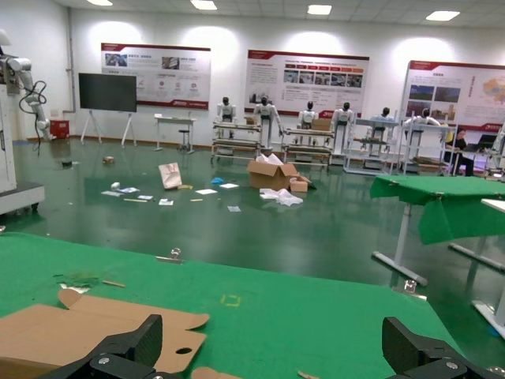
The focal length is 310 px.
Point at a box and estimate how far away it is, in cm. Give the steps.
Location: (265, 175)
Edges: (250, 174), (291, 177)
Size in pixels = sqrt((291 - 250)^2 + (177 - 174)^2) = 41 px
Actual size: about 61.5 cm
Depth = focal length * actual size / size in pixels = 310 * 61.5 / 41 = 465.0 cm
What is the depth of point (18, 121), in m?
6.406
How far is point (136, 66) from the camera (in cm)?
692.8
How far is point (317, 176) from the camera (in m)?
5.472
